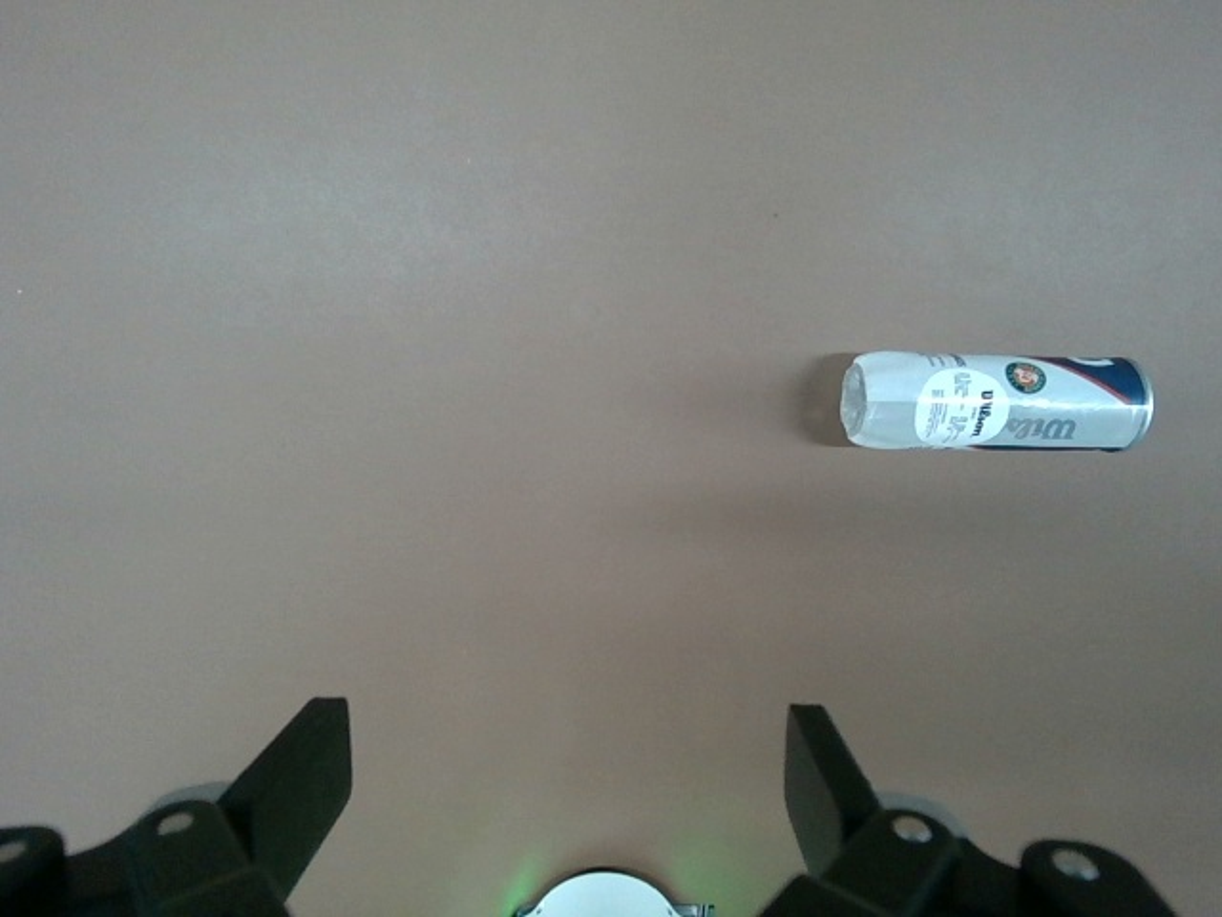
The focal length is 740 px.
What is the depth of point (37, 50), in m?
0.54
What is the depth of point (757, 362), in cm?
60.2
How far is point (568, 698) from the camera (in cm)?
66.6
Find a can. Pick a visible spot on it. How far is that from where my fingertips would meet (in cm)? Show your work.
Where the fingertips would meet: pixel (570, 746), depth ≈ 16.4 cm
Can: pixel (902, 400), depth ≈ 54.2 cm
Ahead = object depth − fingertip depth = 54.2 − 16.4 = 37.8 cm
Right of the fingertips ≈ 22.0 cm
Down from the fingertips ≈ -11.1 cm
Straight-line distance = √(ahead² + right² + down²) = √(37.8² + 22.0² + (-11.1)²) = 45.1 cm
